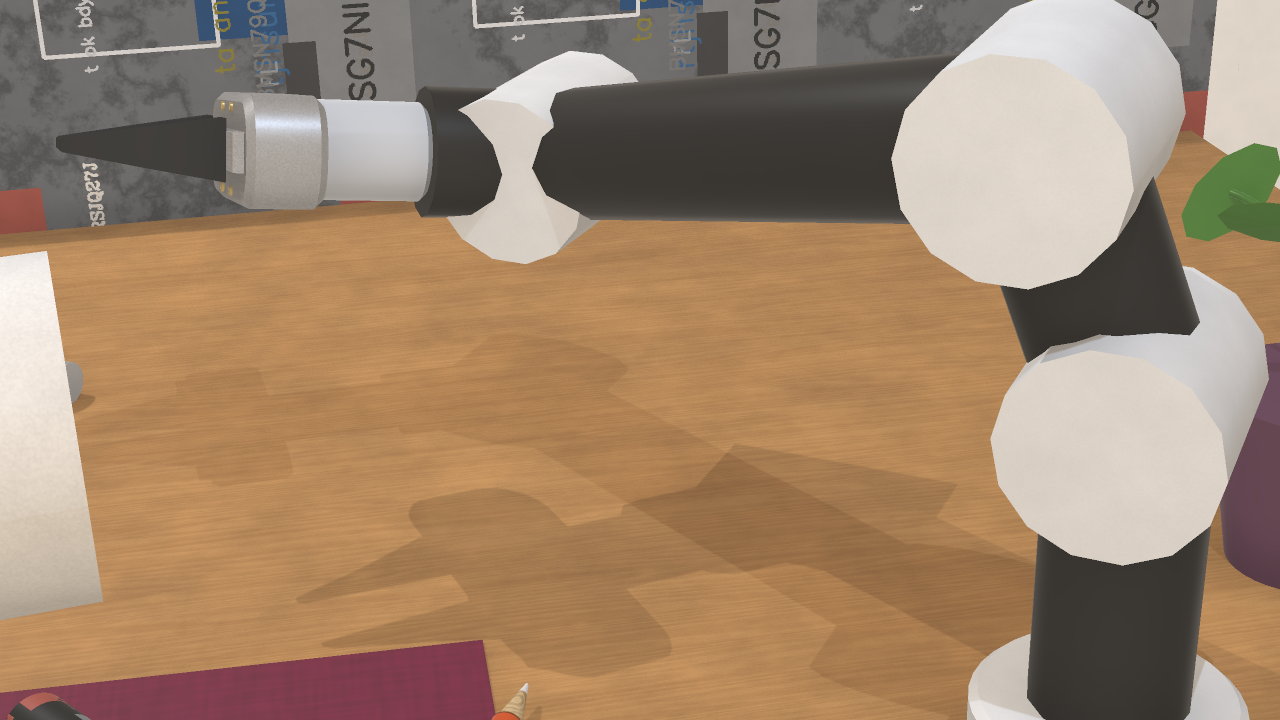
The scene depth at the spot at pixel (1091, 581) is 0.79 m.
Relative to the spot at pixel (1191, 583), the spot at pixel (267, 513) is further back by 0.29 m.
The spot at pixel (1211, 629) appears at a camera distance of 0.96 m.
Relative to the camera, the spot at pixel (62, 399) sits at a depth of 0.37 m.
The segment joining the spot at pixel (1083, 244) and the spot at pixel (1091, 581) has a length of 0.15 m.
The estimated depth of the spot at pixel (1136, 431) from the camera is 0.74 m.
The spot at pixel (1083, 244) sits 0.72 m from the camera.
Straight-line distance, the spot at pixel (62, 399) to the spot at pixel (1211, 629): 0.72 m.
